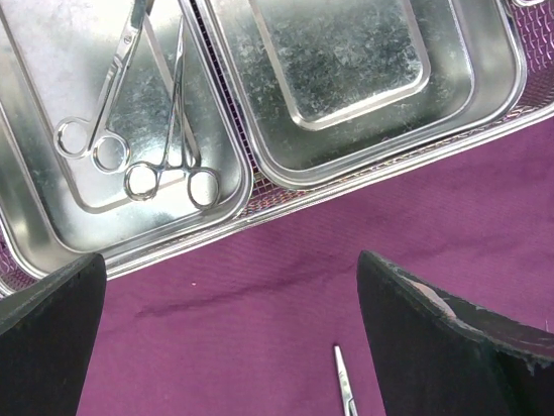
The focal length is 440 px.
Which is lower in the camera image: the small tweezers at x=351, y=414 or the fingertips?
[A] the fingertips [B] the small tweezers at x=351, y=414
B
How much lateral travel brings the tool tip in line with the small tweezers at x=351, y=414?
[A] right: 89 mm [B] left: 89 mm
A
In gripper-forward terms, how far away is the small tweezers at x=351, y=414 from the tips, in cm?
0.5 cm
